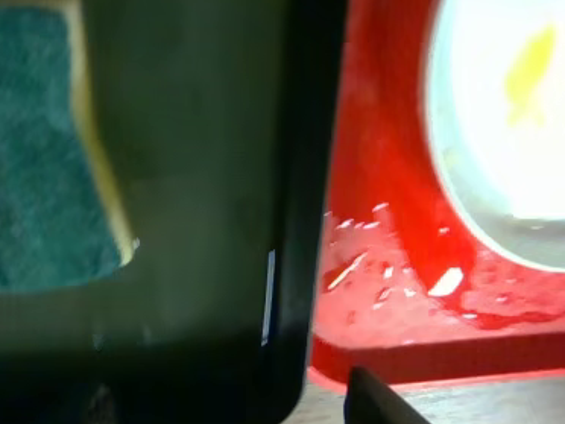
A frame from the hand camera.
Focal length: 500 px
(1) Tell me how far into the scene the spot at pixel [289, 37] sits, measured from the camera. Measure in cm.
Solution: about 18.0 cm
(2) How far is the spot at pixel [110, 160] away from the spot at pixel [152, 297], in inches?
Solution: about 2.4 in
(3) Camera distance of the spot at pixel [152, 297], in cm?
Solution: about 20.4 cm
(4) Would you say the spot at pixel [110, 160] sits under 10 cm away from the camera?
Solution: no
